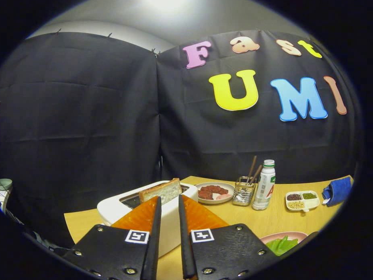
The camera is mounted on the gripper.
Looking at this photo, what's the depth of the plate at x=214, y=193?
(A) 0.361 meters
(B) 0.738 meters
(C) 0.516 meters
C
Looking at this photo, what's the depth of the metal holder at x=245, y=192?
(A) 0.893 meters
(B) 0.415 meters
B
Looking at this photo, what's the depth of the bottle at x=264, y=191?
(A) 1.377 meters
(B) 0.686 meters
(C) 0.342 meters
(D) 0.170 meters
C
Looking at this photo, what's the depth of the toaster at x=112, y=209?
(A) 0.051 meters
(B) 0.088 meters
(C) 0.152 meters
C
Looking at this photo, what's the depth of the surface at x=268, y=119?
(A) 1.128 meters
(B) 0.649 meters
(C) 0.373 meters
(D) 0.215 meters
B
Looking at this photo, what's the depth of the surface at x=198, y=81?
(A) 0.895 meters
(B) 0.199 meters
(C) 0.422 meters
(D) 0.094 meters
A
